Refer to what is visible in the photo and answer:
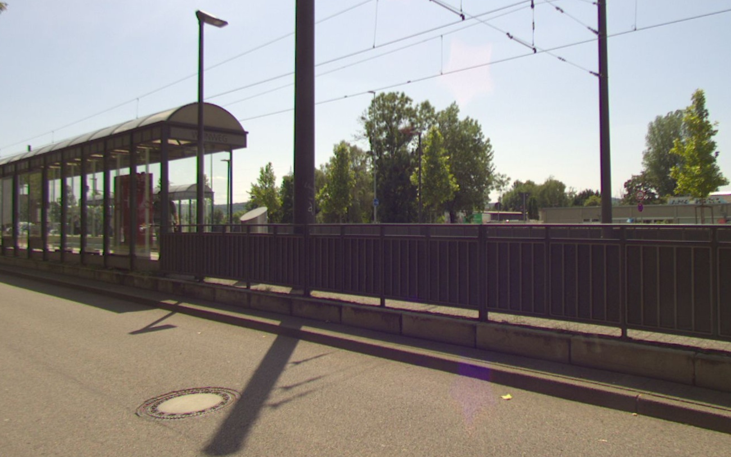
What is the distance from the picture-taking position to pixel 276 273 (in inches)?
319

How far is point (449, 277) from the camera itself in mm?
5895

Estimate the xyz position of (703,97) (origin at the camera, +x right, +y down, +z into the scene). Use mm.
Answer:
(18449, -6949, 29227)

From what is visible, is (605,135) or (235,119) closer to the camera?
(235,119)

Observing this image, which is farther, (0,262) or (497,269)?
(0,262)

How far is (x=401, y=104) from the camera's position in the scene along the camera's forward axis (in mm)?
63680

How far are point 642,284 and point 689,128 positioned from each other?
29.9 metres

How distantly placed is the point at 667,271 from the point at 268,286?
5.46 metres

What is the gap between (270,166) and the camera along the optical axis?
207 feet

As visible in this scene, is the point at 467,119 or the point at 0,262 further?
the point at 467,119

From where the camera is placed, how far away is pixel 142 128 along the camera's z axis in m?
11.4

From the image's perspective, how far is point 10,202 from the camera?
17807 mm

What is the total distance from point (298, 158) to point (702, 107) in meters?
29.2

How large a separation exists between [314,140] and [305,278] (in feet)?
6.93

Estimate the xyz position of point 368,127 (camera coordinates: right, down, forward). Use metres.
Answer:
(0.35, -11.03, 62.76)

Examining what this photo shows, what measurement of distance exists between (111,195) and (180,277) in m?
3.44

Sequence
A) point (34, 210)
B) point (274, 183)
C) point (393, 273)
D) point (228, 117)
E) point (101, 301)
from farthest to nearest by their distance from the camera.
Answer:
1. point (274, 183)
2. point (34, 210)
3. point (228, 117)
4. point (101, 301)
5. point (393, 273)

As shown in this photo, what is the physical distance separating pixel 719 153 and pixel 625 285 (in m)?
29.1

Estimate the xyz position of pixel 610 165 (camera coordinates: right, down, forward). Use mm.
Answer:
(7533, -1886, 16709)

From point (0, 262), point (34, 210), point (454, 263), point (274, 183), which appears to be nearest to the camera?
point (454, 263)

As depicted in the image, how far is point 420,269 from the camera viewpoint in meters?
6.25

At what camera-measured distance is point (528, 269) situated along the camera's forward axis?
17.2 ft

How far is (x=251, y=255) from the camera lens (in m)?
8.49
